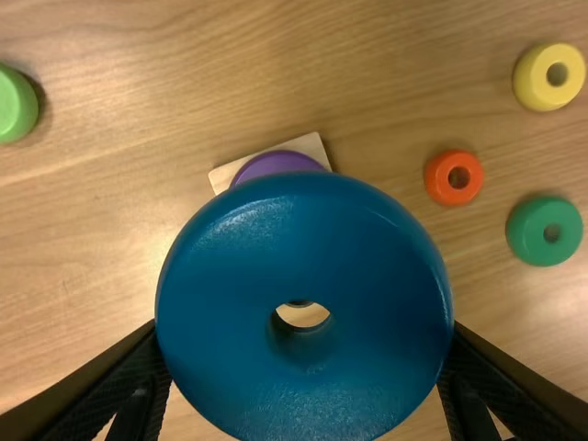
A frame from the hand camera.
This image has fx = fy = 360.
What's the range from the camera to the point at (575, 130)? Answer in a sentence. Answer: It's roughly 0.290 m from the lens.
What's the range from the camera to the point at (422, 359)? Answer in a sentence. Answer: It's roughly 0.075 m from the lens.
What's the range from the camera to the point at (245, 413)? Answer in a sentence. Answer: It's roughly 0.079 m from the lens.
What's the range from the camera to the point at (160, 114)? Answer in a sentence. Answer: It's roughly 0.261 m from the lens.
